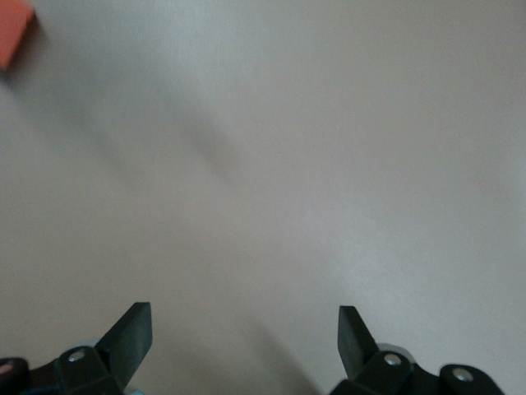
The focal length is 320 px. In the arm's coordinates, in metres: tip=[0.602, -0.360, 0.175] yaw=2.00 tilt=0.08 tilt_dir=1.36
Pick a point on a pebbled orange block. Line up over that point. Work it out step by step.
Pebbled orange block: pixel (20, 20)
Going straight down, the gripper lands at: (245, 236)
Error right in the picture ≈ -0.202 m
Error up in the picture ≈ 0.213 m
Picture right, in the arm's axes = (cos(yaw), sin(yaw)) = (cos(2.00), sin(2.00)) = (-0.416, 0.909)
Picture up, in the arm's axes = (-sin(yaw), cos(yaw)) = (-0.909, -0.416)
Move = error right * picture right + error up * picture up = -0.202 * (-0.416, 0.909) + 0.213 * (-0.909, -0.416) = (-0.110, -0.272) m
Target = tip + move = (0.602, -0.360) + (-0.110, -0.272) = (0.492, -0.632) m
Distance to move = sqrt((-0.110)^2 + (-0.272)^2) = 0.293 m
Lined up to begin with (within 0.02 m)? 0.293 >= 0.02, so no
